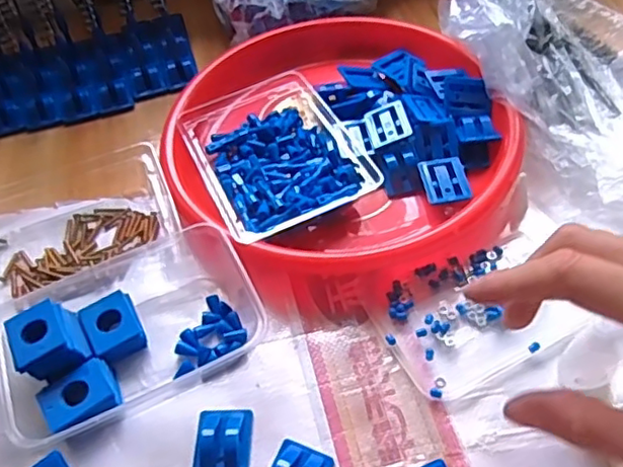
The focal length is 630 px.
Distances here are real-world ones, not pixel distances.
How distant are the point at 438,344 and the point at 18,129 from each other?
455 mm

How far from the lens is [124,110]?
24.92 inches

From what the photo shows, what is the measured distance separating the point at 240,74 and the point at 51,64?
7.91 inches

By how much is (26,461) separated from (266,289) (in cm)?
18.6

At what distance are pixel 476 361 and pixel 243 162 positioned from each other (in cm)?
24.8

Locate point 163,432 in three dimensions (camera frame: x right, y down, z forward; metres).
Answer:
(-0.094, 0.126, 0.416)

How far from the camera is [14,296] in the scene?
49.4 centimetres

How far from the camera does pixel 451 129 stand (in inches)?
20.63

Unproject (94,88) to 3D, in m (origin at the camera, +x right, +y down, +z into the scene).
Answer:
(-0.217, -0.146, 0.631)

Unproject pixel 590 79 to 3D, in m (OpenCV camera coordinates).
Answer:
(0.250, -0.138, 0.545)

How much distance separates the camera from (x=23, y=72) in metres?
0.64

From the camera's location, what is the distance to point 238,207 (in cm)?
49.7

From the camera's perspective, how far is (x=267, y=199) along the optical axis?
0.50 meters

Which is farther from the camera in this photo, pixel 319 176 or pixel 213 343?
pixel 319 176

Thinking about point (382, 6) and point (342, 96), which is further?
point (382, 6)

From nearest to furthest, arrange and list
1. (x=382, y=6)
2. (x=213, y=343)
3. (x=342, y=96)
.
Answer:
1. (x=213, y=343)
2. (x=342, y=96)
3. (x=382, y=6)

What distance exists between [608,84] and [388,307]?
0.988 ft

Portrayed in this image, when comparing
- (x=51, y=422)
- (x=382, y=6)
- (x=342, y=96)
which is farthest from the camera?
(x=382, y=6)

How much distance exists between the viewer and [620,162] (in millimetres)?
477

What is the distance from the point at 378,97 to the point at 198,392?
30.5 centimetres

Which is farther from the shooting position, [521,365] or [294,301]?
[294,301]

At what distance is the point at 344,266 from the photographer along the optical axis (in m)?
0.47

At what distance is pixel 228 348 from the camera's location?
0.44 m
